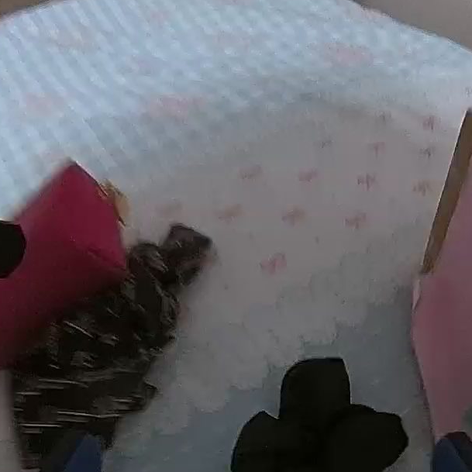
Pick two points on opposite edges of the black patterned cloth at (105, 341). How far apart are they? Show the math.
Actual size ≈ 4.2 cm
Edges: (71, 310), (145, 378)
Size in pixels = √((145 − 71)² + (378 − 310)²) = 100 px
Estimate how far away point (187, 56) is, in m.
0.365
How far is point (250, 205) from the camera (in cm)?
26.5
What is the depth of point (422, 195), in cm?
27.4
